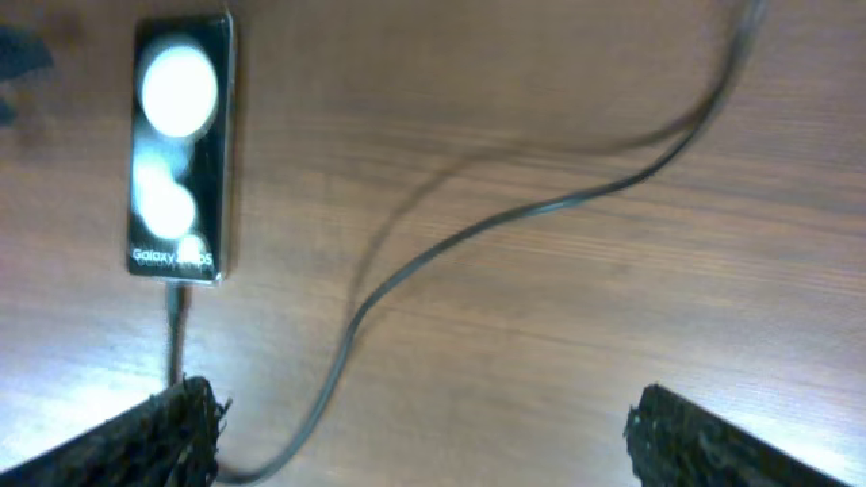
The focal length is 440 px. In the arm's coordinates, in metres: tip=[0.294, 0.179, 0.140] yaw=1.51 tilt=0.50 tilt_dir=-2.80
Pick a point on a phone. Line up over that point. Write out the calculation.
Phone: at (179, 211)
Spot straight below the gripper: (487, 315)
Offset right in the image ≈ -0.189 m
Offset up in the image ≈ 0.058 m
Image right, in the arm's axes = (cos(yaw), sin(yaw)) = (cos(1.51), sin(1.51)) = (0.061, 0.998)
Image up, in the arm's axes = (-sin(yaw), cos(yaw)) = (-0.998, 0.061)
Move = offset right · image right + offset up · image up = -0.189 · (0.061, 0.998) + 0.058 · (-0.998, 0.061) = (-0.069, -0.185) m
New position = tip + move = (0.294, 0.179) + (-0.069, -0.185) = (0.225, -0.006) m
Distance to move = √((-0.069)² + (-0.185)²) = 0.197 m
Lined up already (within 0.02 m)? 0.197 ≥ 0.02, so no
